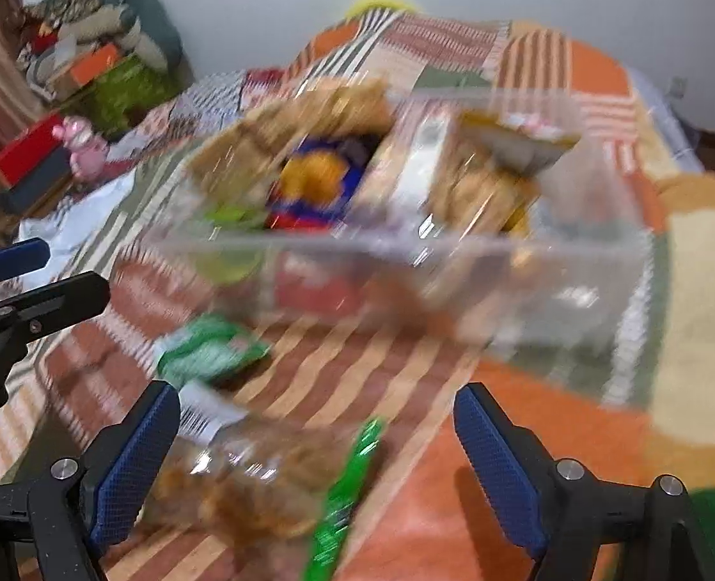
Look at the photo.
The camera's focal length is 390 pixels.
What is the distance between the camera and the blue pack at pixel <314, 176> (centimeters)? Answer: 20.1 centimeters
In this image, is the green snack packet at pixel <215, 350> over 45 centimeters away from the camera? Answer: no
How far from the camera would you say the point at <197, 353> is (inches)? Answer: 7.8 inches
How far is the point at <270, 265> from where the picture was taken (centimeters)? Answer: 18.7 centimeters
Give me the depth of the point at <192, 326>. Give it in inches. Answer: 8.5 inches
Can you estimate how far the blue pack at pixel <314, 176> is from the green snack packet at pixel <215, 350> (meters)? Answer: 0.107 meters
